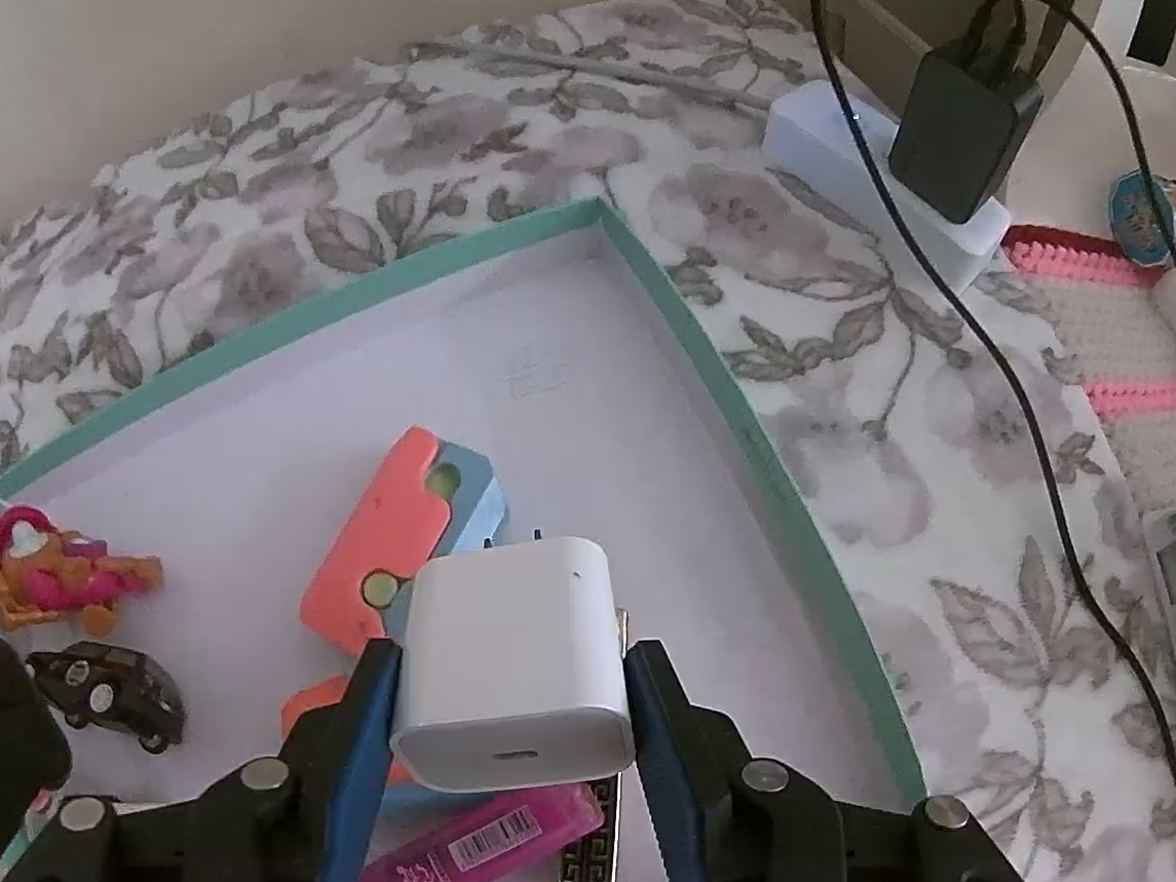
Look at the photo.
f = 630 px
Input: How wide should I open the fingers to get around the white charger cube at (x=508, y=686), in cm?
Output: 3.8 cm
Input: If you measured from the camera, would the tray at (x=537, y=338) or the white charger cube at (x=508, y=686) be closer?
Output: The white charger cube
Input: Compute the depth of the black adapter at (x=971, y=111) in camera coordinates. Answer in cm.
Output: 14.3 cm
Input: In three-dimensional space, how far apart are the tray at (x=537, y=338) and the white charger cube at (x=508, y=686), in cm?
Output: 14.8 cm
